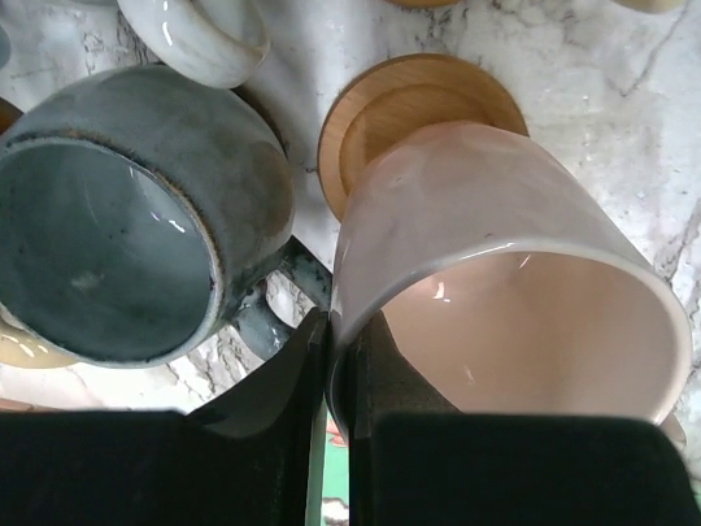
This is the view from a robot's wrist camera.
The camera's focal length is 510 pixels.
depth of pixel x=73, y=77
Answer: 22.2 cm
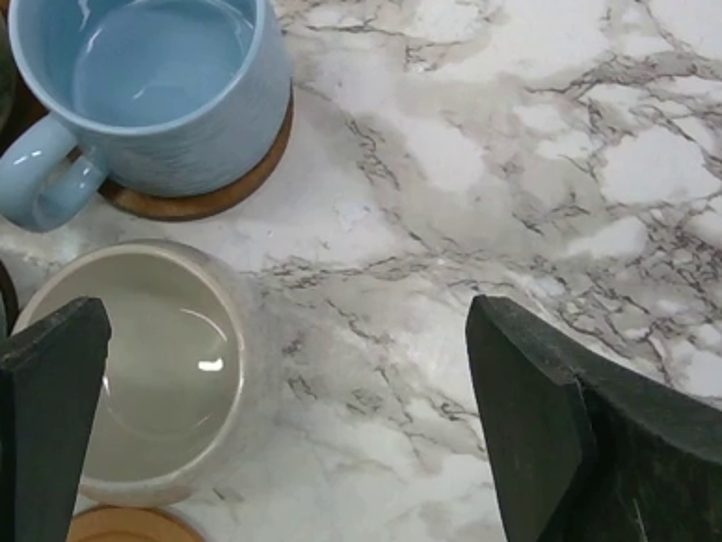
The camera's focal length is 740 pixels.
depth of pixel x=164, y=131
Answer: 24.7 cm
